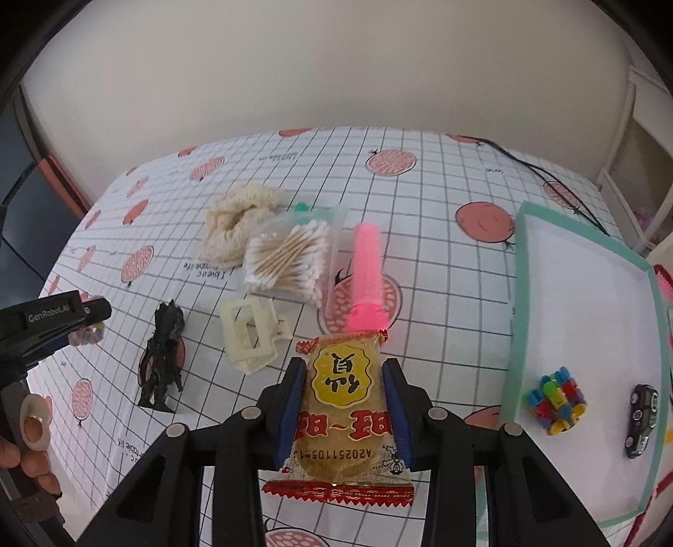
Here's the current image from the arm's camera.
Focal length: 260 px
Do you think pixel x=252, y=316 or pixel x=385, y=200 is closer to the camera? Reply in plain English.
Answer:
Looks like pixel x=252, y=316.
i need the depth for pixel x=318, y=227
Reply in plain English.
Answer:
I'd estimate 20.0 centimetres.
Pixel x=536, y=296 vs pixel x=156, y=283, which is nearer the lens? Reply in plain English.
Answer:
Pixel x=536, y=296 is nearer the lens.
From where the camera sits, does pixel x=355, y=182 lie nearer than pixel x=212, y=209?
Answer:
No
